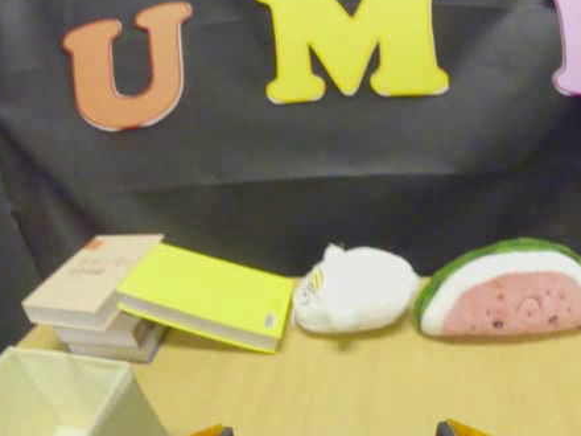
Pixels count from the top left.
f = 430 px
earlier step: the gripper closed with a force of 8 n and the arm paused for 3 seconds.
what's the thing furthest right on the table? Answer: it's a plush toy shaped like a slice of watermelon.
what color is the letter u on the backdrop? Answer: the letter u is orange.
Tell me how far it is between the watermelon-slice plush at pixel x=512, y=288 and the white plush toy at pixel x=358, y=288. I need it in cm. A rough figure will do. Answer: 22
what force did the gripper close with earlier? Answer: it closed with a force of 8 n.
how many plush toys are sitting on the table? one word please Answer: two
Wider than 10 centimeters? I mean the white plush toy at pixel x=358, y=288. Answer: yes
